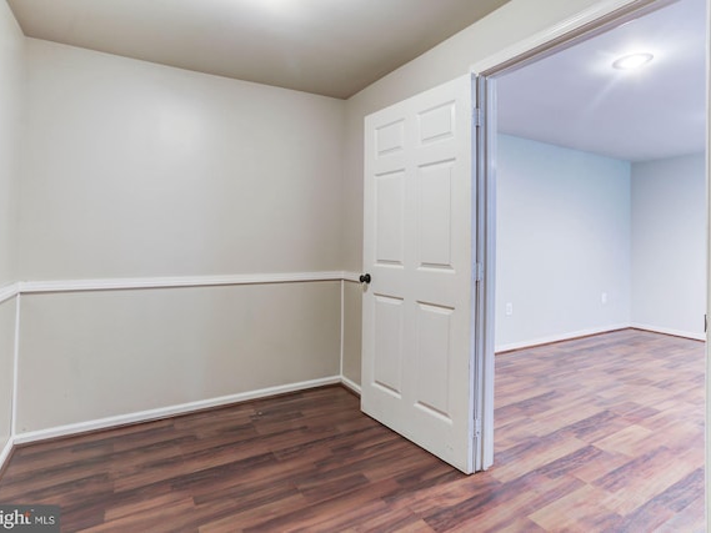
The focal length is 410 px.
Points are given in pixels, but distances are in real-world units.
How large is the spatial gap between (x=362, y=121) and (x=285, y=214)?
2.99 ft

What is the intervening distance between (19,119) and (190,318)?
56.6 inches

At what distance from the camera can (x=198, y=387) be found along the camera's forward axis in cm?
285

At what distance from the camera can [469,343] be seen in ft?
6.63

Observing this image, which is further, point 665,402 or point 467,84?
point 665,402

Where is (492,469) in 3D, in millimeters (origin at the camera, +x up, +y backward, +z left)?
(-1037, -2060, -702)

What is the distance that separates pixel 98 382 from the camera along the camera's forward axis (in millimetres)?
2570

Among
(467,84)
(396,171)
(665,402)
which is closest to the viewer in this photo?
(467,84)

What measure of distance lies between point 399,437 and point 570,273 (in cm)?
358

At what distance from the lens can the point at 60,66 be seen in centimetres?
244

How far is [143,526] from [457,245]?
72.2 inches

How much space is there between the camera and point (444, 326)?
2149mm

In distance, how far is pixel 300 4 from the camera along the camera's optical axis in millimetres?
1972

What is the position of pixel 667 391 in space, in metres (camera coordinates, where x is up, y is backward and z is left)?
(-0.99, -3.15, -2.48)

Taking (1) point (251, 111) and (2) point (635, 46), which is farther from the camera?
(1) point (251, 111)

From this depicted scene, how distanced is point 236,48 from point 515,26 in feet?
5.09

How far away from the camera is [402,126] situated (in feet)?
7.88

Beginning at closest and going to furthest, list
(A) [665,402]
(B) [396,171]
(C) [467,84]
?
(C) [467,84] < (B) [396,171] < (A) [665,402]

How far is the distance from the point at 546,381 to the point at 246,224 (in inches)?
108

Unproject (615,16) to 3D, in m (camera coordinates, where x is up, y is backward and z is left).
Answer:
(0.92, -1.47, -0.96)

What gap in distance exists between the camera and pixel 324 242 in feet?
10.8

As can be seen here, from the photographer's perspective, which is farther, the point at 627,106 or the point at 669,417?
the point at 627,106

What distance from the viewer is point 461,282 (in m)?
2.04
